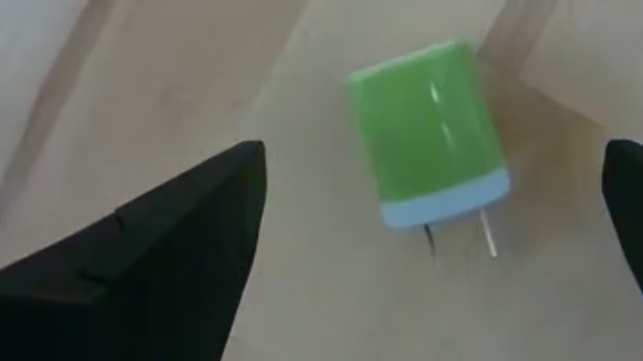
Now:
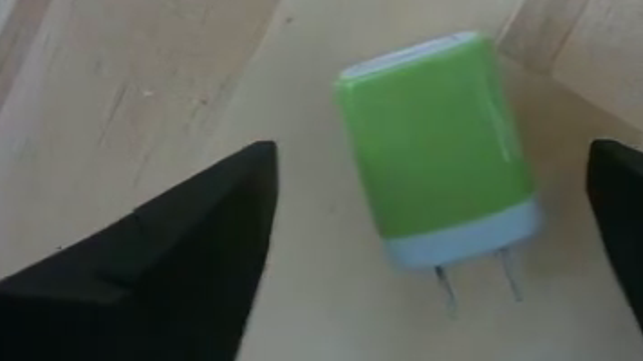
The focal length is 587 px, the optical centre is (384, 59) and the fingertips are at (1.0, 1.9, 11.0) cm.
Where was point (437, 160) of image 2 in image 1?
[426, 137]
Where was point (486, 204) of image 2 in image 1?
[466, 172]
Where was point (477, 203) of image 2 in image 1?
[458, 169]
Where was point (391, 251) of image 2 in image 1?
[385, 214]
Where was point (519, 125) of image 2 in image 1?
[493, 114]
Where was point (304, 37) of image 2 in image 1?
[318, 47]
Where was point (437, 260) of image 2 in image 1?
[424, 220]
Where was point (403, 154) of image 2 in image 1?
[398, 134]
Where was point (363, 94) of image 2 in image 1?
[369, 87]
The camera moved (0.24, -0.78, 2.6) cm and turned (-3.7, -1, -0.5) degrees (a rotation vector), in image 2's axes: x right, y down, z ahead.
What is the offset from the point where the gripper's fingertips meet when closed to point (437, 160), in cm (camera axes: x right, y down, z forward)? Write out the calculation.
In image 1: (426, 137)
Lens distortion: small
With the camera's turn undone = (426, 137) rotated by (3.7, 1, 0.5) degrees = (435, 99)
Parallax in y = 99 - 160 = -61 px
Pixels from centre = 99 - 59 = 40 px
Depth = (focal length * move down - pixels from centre * move ahead) / parallax = (587 * (-0.78) - 40 * 2.6) / (-61) = (-457.86 - 104) / (-61) = -561.86 / (-61) = 9.2 cm
Right of the camera = (x - centre x) * depth / focal length = (437 - 384) * 9.2 / 587 = 0.8 cm
Down from the camera = (y - centre y) * depth / focal length = (160 - 59) * 9.2 / 587 = 1.6 cm
Offset = (right, down, depth) - fingertips = (0.8, 1.6, 9.2) - (1.0, 1.9, 11.0) = (-0.2, -0.3, -1.8) cm
If I closed now, would that point be between the fingertips? yes
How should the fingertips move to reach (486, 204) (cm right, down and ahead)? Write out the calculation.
In image 1: (466, 172)
Lens distortion: small
With the camera's turn undone = (466, 172) rotated by (3.7, 1, 0.5) degrees = (475, 134)
Parallax in y = 134 - 204 = -70 px
Pixels from centre = 134 - 59 = 75 px
Depth = (focal length * move down - pixels from centre * move ahead) / parallax = (587 * (-0.78) - 75 * 2.6) / (-70) = (-457.86 - 195) / (-70) = -652.86 / (-70) = 9.3 cm
Right of the camera = (x - centre x) * depth / focal length = (486 - 384) * 9.3 / 587 = 1.6 cm
Down from the camera = (y - centre y) * depth / focal length = (204 - 59) * 9.3 / 587 = 2.3 cm
Offset = (right, down, depth) - fingertips = (1.6, 2.3, 9.3) - (1.0, 1.9, 11.0) = (0.6, 0.4, -1.7) cm
If I closed now, would that point be between the fingertips? yes
